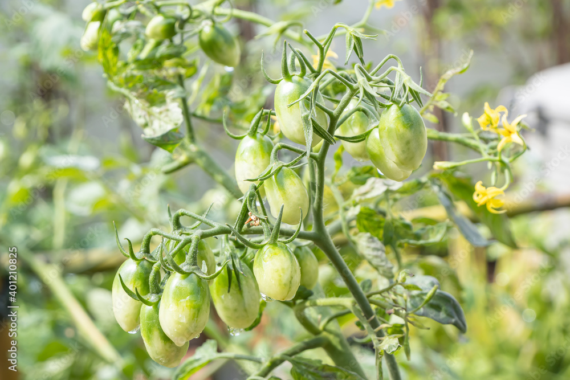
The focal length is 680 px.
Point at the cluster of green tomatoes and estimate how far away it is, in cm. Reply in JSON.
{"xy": [192, 294], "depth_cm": 39.1}
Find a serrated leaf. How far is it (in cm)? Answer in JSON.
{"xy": [439, 308], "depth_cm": 48.6}
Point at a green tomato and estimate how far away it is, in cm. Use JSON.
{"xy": [398, 142], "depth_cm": 39.3}
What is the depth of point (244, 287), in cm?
41.6
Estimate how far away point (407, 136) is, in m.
0.393
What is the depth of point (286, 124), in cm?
40.3
